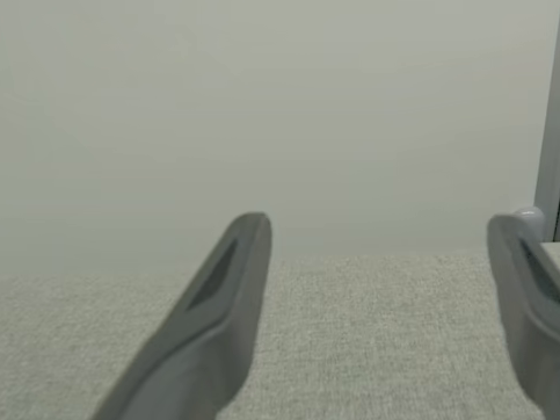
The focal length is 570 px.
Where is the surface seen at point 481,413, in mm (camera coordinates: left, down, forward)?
(-68, 70, 185)

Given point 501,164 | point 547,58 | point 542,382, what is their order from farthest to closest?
point 501,164 → point 547,58 → point 542,382

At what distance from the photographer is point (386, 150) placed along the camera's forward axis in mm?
555

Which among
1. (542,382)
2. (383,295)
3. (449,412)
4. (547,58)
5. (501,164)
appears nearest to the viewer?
(542,382)

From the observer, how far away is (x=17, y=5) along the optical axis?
52.8 centimetres

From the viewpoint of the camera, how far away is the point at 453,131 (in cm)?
53.9

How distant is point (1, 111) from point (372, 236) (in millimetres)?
372

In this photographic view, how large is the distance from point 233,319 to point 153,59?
49.1 cm

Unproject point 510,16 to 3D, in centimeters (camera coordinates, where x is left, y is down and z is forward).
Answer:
(-20.8, -17.7, 48.3)

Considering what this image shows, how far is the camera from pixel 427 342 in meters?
0.223

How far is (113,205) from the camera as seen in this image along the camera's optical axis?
61.3 centimetres

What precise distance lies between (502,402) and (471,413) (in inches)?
0.50

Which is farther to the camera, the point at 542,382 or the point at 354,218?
the point at 354,218

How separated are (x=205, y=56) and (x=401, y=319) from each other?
14.38 inches

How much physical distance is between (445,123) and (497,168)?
7.6 cm

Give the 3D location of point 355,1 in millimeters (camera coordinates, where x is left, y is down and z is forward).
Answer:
(-66, -184, 494)

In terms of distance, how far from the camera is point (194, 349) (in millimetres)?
77

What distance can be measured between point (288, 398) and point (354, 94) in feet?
1.237

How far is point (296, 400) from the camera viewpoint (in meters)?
0.205

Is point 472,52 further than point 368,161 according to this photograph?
No

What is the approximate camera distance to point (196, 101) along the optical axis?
55.3cm

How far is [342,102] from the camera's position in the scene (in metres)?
0.538
